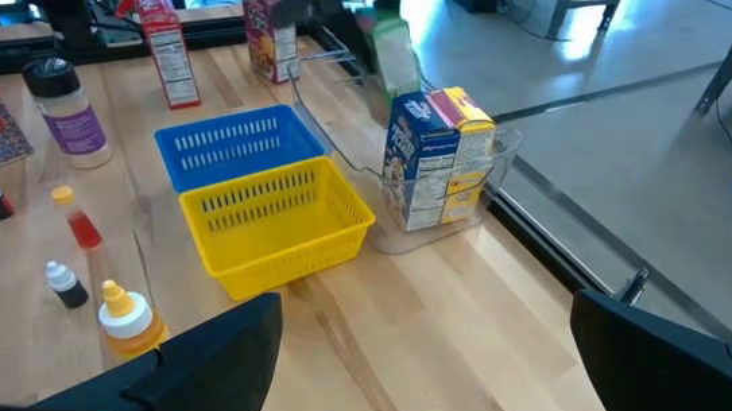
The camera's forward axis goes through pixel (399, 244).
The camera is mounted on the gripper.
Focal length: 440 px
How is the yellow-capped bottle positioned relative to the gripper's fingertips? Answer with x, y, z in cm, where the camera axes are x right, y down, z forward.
[-17.3, 3.4, 16.2]
